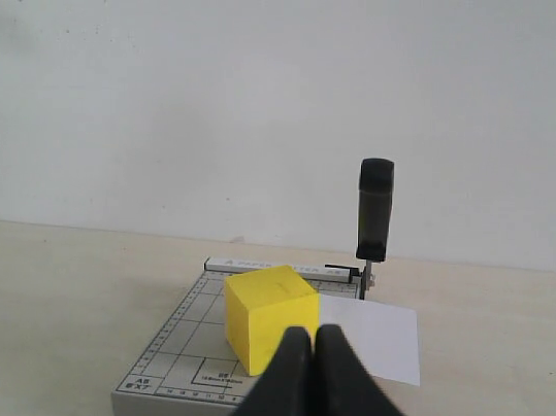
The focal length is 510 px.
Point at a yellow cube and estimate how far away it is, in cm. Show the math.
Location: (271, 299)
Edge pixels: (226, 320), (318, 320)
Size in the image = 318 - 226 = 92 px
Actual size ~ 7.9 cm
Distance from the camera = focal length * actual size / size in the image = 510 * 7.9 / 92 = 43.8 cm
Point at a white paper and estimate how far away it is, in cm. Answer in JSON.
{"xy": [380, 332], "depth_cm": 46.5}
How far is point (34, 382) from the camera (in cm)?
45.3
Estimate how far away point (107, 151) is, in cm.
72.1
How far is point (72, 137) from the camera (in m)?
0.722
